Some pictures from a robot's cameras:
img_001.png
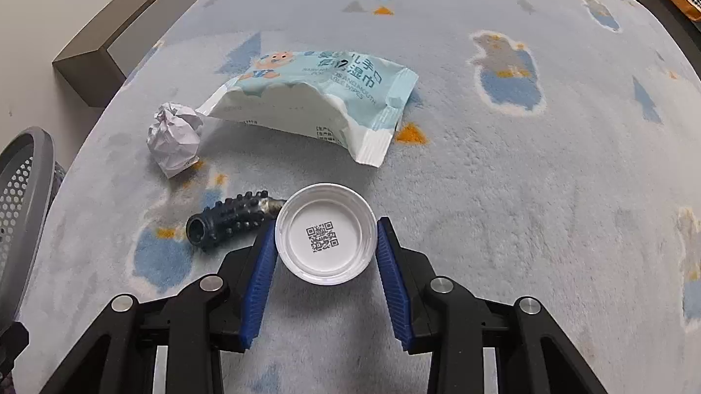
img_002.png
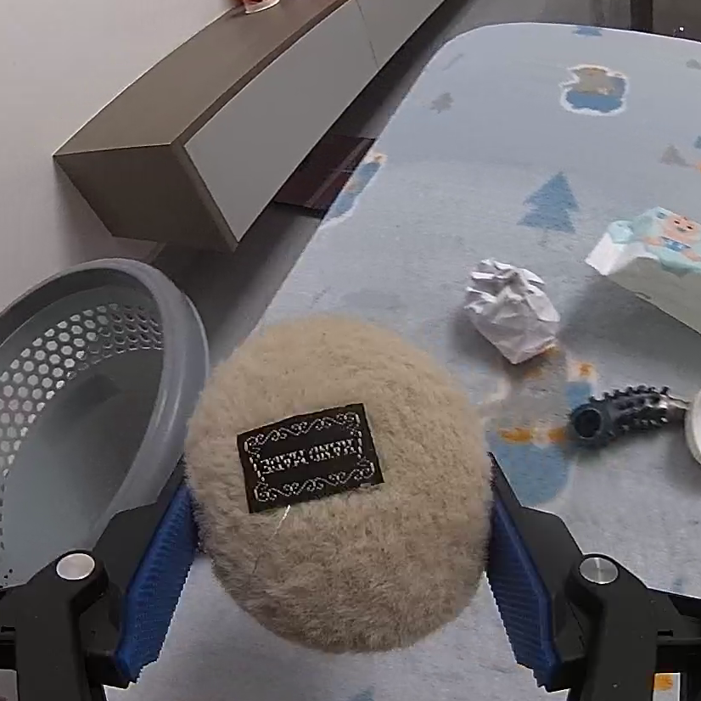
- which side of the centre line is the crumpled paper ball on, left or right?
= right
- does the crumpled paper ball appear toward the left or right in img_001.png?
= left
